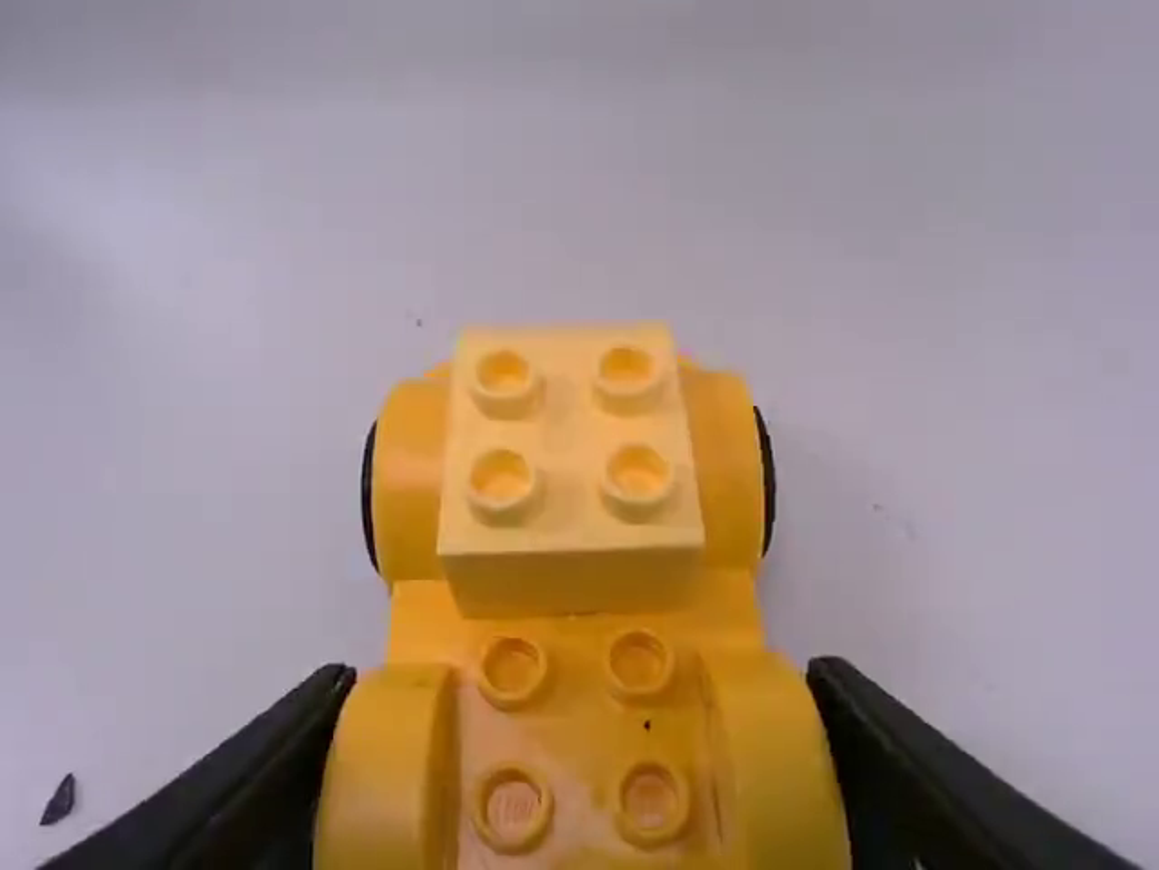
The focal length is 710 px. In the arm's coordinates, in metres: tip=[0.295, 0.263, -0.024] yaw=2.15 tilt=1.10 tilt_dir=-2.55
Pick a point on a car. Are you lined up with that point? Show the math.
Car: pixel (578, 637)
Spot straight below the gripper: (586, 703)
Gap right in the picture ≈ 0.000 m
Gap up in the picture ≈ 0.004 m
Picture right, in the arm's axes = (cos(yaw), sin(yaw)) = (cos(2.15), sin(2.15)) = (-0.547, 0.837)
Picture up, in the arm's axes = (-sin(yaw), cos(yaw)) = (-0.837, -0.547)
Move = gap right × picture right + gap up × picture up = 0.000 × (-0.547, 0.837) + 0.004 × (-0.837, -0.547) = (-0.003, -0.002) m
New position = tip + move = (0.295, 0.263) + (-0.003, -0.002) = (0.292, 0.261) m
Length of the move = √((-0.003)² + (-0.002)²) = 0.004 m
Lined up (within 0.02 m)? 0.004 < 0.02, so yes
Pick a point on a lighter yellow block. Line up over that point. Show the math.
Lighter yellow block: pixel (567, 435)
Spot straight below the gripper: (586, 703)
Gap right in the picture ≈ -0.001 m
Gap up in the picture ≈ 0.024 m
Picture right, in the arm's axes = (cos(yaw), sin(yaw)) = (cos(2.15), sin(2.15)) = (-0.547, 0.837)
Picture up, in the arm's axes = (-sin(yaw), cos(yaw)) = (-0.837, -0.547)
Move = gap right × picture right + gap up × picture up = -0.001 × (-0.547, 0.837) + 0.024 × (-0.837, -0.547) = (-0.020, -0.014) m
New position = tip + move = (0.295, 0.263) + (-0.020, -0.014) = (0.275, 0.249) m
Length of the move = √((-0.020)² + (-0.014)²) = 0.024 m
Lined up before the move (within 0.02 m)? 0.024 ≥ 0.02, so no
